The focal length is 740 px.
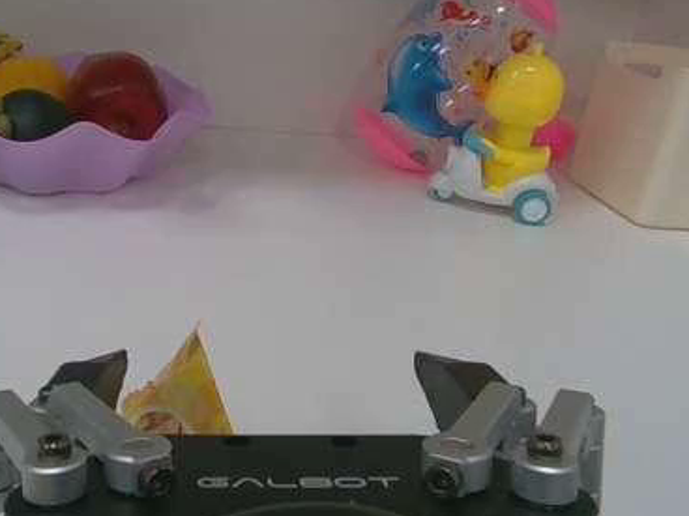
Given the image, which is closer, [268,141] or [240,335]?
[240,335]

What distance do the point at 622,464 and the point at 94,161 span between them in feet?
1.013

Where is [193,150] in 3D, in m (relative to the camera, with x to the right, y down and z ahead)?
(-0.118, -0.084, 0.558)

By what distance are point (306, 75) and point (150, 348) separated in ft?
1.214

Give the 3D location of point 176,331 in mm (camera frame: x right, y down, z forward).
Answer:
(-77, 34, 333)

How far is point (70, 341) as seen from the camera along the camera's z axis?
309mm

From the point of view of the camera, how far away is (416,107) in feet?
1.782

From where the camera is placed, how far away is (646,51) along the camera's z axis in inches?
24.39

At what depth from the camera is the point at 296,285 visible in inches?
15.46

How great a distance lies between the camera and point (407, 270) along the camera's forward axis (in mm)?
434

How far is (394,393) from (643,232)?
316 millimetres

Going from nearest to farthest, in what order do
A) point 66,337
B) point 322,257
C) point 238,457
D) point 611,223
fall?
point 238,457
point 66,337
point 322,257
point 611,223

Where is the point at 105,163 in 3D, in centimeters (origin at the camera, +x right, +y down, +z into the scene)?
(-14.4, -5.7, 42.4)

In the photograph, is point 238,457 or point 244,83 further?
point 244,83

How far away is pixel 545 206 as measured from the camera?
1.732 feet

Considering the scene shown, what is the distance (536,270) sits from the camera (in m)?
0.466

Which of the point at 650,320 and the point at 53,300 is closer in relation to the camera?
the point at 53,300

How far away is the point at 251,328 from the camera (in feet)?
1.136

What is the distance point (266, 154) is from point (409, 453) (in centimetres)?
45.7

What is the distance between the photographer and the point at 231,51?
0.596 m

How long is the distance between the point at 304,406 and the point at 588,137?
1.382 feet

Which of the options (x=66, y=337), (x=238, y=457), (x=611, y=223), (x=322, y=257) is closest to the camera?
(x=238, y=457)

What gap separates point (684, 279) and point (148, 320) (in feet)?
1.112
